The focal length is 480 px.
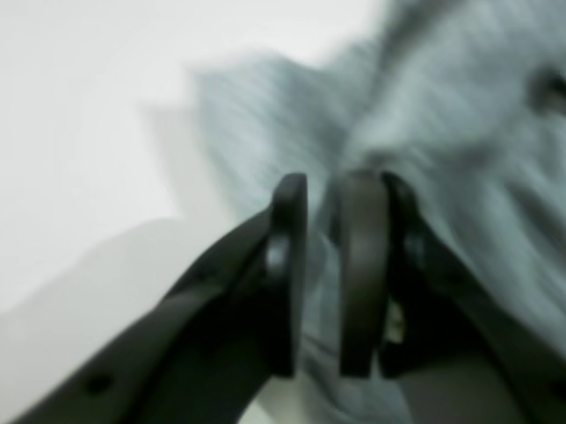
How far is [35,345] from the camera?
154 millimetres

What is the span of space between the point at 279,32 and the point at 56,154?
0.275 ft

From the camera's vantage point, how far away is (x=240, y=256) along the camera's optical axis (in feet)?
0.308

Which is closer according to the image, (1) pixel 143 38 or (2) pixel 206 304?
(2) pixel 206 304

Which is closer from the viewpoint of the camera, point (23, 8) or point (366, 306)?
point (366, 306)

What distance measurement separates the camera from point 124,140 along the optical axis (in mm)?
160

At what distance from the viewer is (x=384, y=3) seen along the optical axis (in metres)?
0.185

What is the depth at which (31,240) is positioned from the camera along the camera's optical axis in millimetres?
154

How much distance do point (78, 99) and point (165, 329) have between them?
0.107 m

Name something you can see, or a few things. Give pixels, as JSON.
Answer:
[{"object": "T-shirt", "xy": [563, 168]}]

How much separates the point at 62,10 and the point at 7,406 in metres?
0.121

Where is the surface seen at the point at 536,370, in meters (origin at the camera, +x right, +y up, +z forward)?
(0.035, -0.022, 0.061)

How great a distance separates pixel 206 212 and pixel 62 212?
0.043 m

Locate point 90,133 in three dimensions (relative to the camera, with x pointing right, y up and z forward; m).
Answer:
(-0.059, 0.024, 0.158)

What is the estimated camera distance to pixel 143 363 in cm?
6.7

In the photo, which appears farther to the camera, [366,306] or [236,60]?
[236,60]

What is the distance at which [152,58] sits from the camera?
16.2 cm

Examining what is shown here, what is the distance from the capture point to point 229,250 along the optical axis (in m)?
0.096
